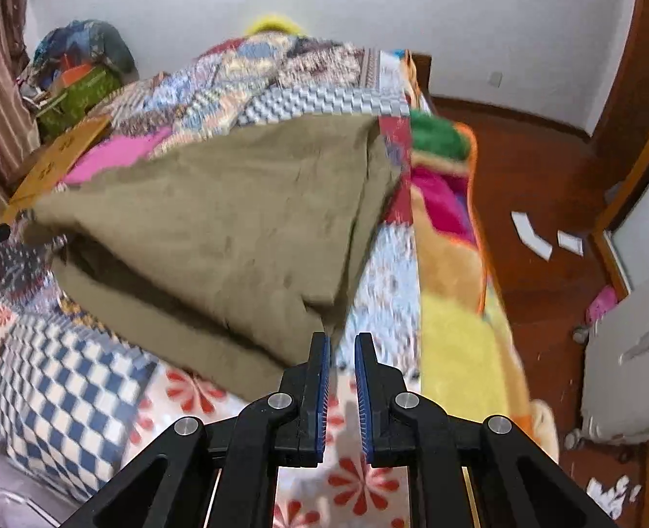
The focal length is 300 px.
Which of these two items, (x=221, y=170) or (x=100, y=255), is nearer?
(x=100, y=255)

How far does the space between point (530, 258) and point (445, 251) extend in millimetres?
849

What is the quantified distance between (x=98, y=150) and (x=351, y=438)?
2.331ft

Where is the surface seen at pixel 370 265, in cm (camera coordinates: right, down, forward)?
(4.1, 0.1, 26.2)

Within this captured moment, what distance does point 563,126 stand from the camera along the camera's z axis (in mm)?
1411

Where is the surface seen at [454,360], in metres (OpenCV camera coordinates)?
(0.097, 0.072, 0.202)

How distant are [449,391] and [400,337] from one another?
0.056 metres

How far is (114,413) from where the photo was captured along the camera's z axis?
0.137 metres

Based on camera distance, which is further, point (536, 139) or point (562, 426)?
point (536, 139)

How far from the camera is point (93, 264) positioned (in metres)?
0.207

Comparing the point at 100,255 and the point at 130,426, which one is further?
the point at 100,255

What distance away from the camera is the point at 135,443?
13.0 cm

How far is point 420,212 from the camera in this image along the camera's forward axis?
34.5 centimetres

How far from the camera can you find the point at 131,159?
435 mm

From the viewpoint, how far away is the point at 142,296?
0.202m

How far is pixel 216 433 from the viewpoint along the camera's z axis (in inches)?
2.67

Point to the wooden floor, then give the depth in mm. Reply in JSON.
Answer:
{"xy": [541, 182], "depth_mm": 1125}

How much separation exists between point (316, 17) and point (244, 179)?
4.719ft
